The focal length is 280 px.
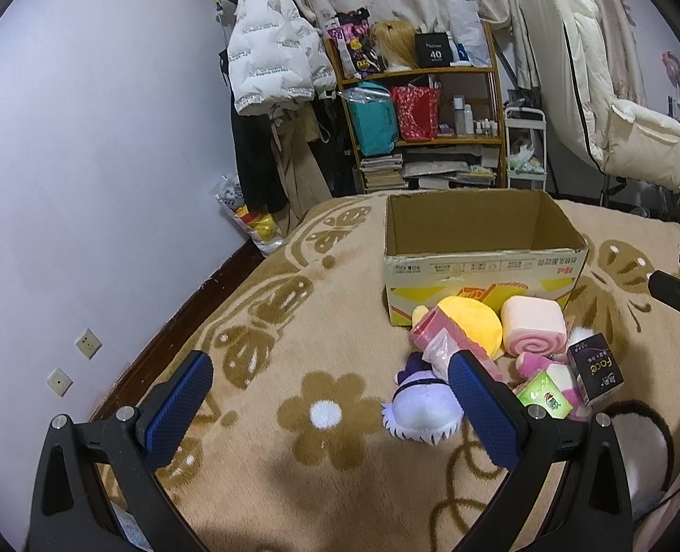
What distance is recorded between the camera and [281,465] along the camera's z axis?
22.6cm

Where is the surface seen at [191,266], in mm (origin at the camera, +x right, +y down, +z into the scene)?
(-673, -44, 1140)

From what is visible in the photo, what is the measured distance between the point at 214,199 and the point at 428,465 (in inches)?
51.54

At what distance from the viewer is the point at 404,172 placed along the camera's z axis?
3.967ft

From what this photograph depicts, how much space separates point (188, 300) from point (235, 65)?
101.0 cm

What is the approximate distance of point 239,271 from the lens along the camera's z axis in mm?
1386

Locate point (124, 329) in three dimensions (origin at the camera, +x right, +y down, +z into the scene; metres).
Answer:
(-0.853, 0.219, 0.848)

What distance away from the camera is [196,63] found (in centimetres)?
90.8

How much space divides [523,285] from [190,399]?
31.8 cm

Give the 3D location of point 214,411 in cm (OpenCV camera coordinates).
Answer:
(-15.9, 17.5, 30.0)

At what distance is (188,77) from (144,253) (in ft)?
2.760

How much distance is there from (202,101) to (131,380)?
4.232 feet

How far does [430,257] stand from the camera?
26.2 cm

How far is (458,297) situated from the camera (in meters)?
0.283

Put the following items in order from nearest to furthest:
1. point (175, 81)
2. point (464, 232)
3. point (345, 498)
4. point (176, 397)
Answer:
1. point (176, 397)
2. point (345, 498)
3. point (464, 232)
4. point (175, 81)

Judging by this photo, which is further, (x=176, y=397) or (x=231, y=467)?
(x=231, y=467)

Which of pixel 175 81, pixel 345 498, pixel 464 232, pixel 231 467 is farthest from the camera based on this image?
pixel 175 81

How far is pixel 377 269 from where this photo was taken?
0.433 meters

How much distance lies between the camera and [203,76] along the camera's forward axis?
97.2 cm

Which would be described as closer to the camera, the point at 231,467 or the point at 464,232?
the point at 231,467

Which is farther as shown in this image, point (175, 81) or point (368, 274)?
point (175, 81)

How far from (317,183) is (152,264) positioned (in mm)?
814

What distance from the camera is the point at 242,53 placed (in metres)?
0.707
